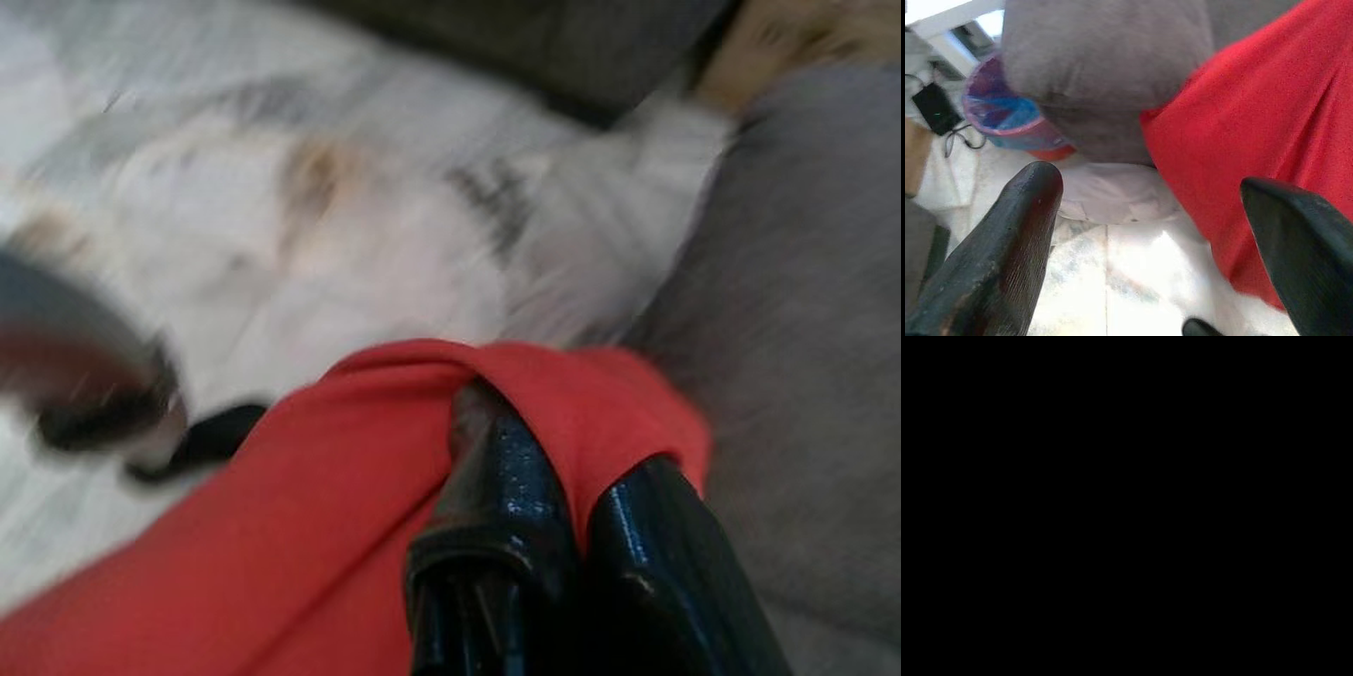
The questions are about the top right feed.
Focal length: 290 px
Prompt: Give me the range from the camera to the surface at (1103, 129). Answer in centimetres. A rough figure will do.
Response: About 47 centimetres from the camera.

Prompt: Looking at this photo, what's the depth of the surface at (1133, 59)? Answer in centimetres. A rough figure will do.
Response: Somewhere near 32 centimetres.

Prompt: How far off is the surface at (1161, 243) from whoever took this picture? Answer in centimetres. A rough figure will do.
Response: It's 76 centimetres away.

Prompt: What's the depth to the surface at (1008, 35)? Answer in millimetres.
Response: About 330 millimetres.

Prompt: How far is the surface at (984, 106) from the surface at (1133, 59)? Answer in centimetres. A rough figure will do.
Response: I get 54 centimetres.

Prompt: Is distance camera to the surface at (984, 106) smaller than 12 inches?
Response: no

